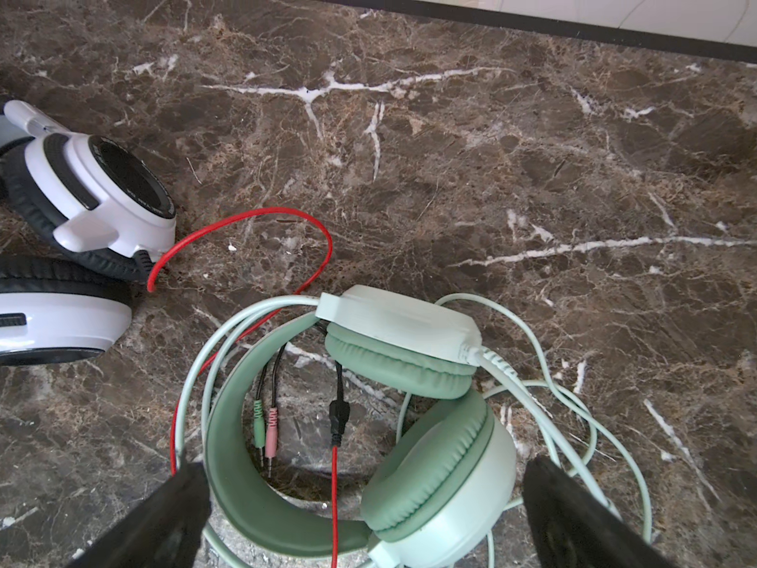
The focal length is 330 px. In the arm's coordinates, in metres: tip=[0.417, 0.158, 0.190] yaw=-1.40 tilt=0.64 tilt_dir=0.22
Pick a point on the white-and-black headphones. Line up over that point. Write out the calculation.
White-and-black headphones: at (12, 310)
Going straight down, the gripper lands at: (371, 394)
Error right in the picture ≈ -0.210 m
Error up in the picture ≈ 0.057 m
Picture right, in the arm's axes = (cos(yaw), sin(yaw)) = (cos(-1.40), sin(-1.40)) = (0.170, -0.985)
Picture up, in the arm's axes = (-sin(yaw), cos(yaw)) = (0.985, 0.170)
Move = error right × picture right + error up × picture up = -0.210 × (0.170, -0.985) + 0.057 × (0.985, 0.170) = (0.020, 0.217) m
New position = tip + move = (0.417, 0.158) + (0.020, 0.217) = (0.437, 0.375) m
Distance to move = √(0.020² + 0.217²) = 0.218 m
Lined up before the move (within 0.02 m)? 0.218 ≥ 0.02, so no
